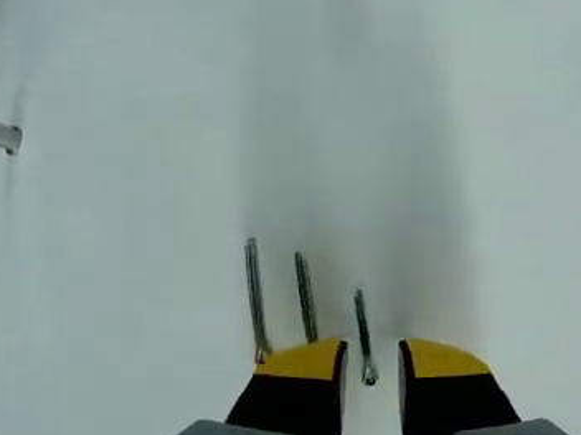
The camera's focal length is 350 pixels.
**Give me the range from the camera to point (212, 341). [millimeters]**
138 mm

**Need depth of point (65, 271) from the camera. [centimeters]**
15.6 cm

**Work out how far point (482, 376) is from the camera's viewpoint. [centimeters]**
7.9 cm

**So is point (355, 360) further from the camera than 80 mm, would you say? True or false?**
true

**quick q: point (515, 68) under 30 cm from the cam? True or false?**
true

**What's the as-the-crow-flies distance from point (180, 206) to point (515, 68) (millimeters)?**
161 mm

